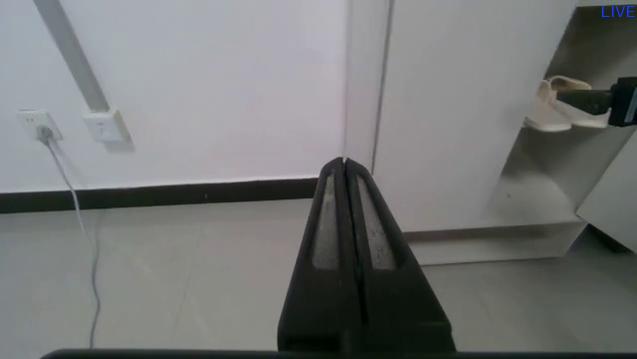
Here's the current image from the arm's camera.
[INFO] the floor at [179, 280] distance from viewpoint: 783 millimeters.
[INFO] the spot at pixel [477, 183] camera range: 634 millimeters.
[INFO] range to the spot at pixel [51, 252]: 842 millimeters.
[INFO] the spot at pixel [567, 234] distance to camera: 795 millimeters.
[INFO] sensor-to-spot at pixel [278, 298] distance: 726 millimeters.
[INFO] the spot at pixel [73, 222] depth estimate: 913 millimeters.
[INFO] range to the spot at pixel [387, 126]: 524 millimeters.
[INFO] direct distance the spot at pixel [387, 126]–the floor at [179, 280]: 609 millimeters.
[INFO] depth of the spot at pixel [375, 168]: 580 millimeters.
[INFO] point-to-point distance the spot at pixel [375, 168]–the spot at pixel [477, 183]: 219 millimeters.
